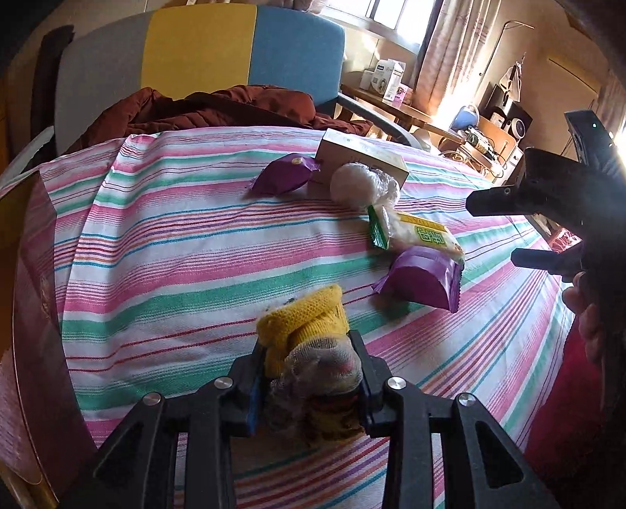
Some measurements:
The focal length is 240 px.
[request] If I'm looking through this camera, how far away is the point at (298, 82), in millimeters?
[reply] 746 millimeters
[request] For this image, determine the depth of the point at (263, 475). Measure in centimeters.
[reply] 7.2 centimeters
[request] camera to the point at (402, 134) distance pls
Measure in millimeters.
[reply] 639 millimeters
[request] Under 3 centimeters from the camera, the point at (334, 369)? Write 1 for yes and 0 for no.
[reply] 0
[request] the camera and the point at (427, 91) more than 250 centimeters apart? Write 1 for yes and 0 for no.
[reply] 0
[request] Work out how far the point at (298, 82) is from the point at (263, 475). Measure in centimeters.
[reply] 100.2 centimeters
